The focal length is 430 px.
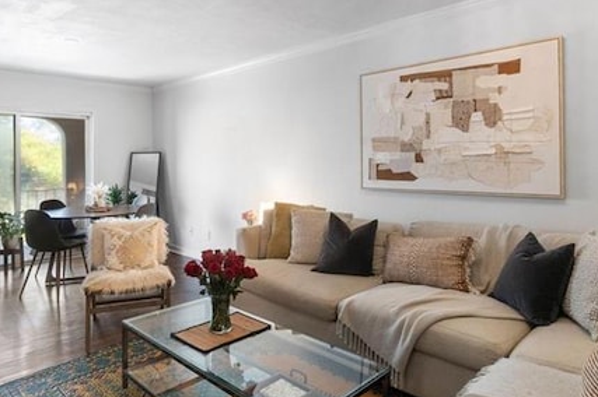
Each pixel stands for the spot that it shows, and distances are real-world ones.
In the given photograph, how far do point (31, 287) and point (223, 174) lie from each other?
7.68ft

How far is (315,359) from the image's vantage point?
2093mm

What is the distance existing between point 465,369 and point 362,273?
1.09m

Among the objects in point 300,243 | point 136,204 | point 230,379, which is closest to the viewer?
point 230,379

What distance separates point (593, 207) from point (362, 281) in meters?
1.48

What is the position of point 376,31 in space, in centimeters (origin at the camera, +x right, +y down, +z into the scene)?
(64, -141, 356)

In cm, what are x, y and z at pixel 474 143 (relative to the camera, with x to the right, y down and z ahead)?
(122, -39, 301)

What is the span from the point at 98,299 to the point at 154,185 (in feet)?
10.7

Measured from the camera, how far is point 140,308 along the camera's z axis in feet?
10.9

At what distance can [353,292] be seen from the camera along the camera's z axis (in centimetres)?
276

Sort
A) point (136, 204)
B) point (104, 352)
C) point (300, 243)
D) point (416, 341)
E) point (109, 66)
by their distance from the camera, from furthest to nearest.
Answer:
point (136, 204) > point (109, 66) > point (300, 243) > point (104, 352) > point (416, 341)

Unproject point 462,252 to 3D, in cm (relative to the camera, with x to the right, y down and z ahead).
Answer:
(103, 33, 273)

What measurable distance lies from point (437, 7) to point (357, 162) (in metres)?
1.36

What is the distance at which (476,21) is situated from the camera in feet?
9.85

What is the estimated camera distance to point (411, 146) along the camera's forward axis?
3.35 metres

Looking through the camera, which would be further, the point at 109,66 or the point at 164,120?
the point at 164,120

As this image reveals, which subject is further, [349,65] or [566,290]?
[349,65]

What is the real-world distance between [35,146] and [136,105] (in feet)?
4.75

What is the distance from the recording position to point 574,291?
2.19m

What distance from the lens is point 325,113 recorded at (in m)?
4.00

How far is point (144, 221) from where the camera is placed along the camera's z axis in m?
3.39

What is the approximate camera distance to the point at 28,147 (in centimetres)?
536
